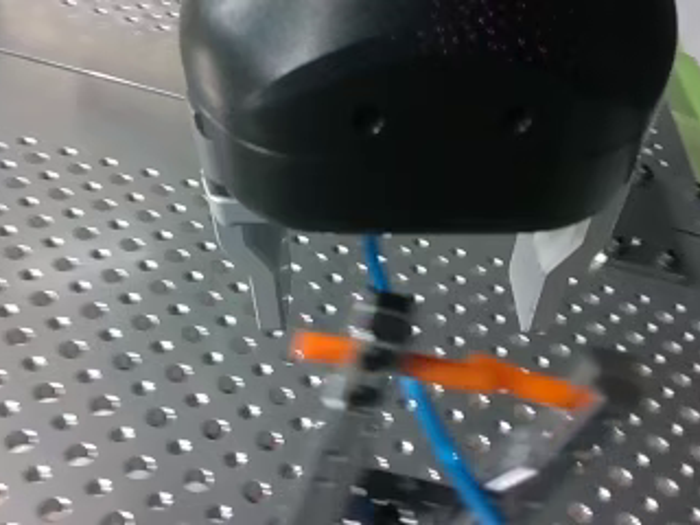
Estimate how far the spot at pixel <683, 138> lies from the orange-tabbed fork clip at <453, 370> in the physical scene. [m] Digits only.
0.475
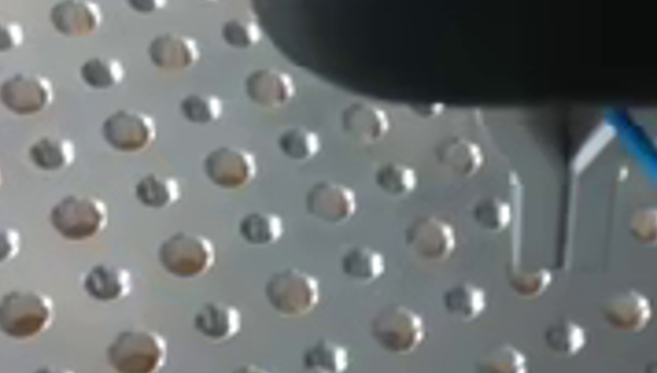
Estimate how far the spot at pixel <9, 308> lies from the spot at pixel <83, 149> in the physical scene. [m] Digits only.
0.033
